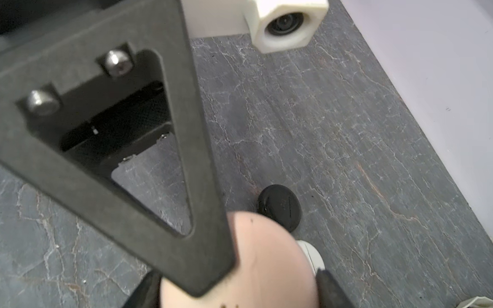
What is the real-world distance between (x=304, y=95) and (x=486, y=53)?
300 millimetres

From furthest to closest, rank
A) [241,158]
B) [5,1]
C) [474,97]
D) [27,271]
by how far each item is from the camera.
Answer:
[474,97] → [241,158] → [27,271] → [5,1]

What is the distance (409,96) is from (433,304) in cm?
35.1

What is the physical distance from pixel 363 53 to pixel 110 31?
0.600m

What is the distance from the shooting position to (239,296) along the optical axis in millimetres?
80

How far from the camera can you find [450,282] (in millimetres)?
386

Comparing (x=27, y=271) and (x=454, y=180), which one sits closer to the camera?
(x=27, y=271)

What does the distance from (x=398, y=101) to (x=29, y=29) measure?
0.589m

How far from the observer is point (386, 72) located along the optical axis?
1.883ft

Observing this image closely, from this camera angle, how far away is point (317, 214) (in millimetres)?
348

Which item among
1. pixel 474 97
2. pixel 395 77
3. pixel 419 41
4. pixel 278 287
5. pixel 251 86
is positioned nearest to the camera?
pixel 278 287

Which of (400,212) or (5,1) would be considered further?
(400,212)

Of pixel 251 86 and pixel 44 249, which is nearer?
pixel 44 249

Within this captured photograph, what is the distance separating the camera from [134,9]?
0.069 meters

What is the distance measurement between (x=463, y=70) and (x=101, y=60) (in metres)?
0.593

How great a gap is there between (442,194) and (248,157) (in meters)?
0.330

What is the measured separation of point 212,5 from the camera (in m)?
0.097

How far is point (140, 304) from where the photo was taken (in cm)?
8.0

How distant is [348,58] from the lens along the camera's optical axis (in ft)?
1.776

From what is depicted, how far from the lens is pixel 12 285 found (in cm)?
20.6

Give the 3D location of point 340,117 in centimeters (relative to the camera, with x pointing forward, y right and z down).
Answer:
(45.0, 14.7, -5.5)

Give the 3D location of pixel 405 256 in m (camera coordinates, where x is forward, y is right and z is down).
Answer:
(0.374, 0.196, 0.116)

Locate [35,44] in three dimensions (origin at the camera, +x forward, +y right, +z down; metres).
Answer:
(0.063, -0.050, -0.024)
